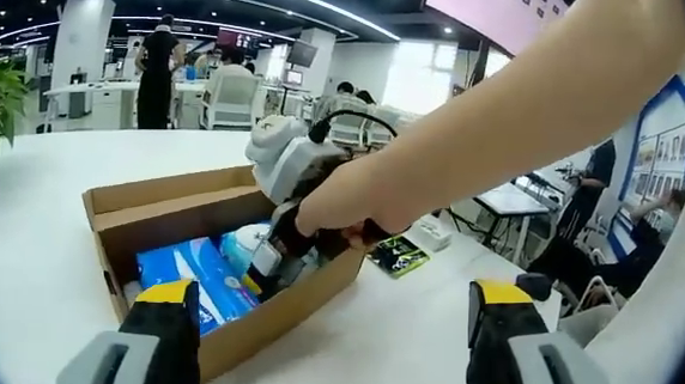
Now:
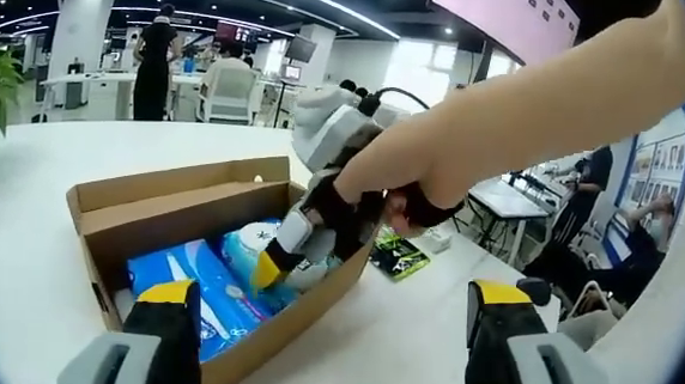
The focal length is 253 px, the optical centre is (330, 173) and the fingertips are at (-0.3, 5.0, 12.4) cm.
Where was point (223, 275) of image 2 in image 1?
[223, 268]
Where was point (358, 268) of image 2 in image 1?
[354, 266]
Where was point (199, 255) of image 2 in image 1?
[202, 251]
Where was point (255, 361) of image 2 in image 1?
[254, 347]
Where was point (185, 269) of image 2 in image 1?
[189, 263]
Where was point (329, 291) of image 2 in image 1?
[322, 286]
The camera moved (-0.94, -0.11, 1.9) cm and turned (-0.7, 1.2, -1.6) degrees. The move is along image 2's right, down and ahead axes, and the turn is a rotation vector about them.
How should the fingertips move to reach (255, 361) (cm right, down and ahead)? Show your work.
In image 1: (254, 347)
Lens distortion: too large to triangulate
Estimated depth ~ 16.1 cm
Right of the camera ~ -6.2 cm
Down from the camera ~ 15.7 cm
Offset = (right, down, depth) - fingertips = (-6.2, 15.7, 16.1) - (-0.3, 5.0, 12.4) = (-5.9, 10.7, 3.7) cm
Would the fingertips close on that exact spot? no
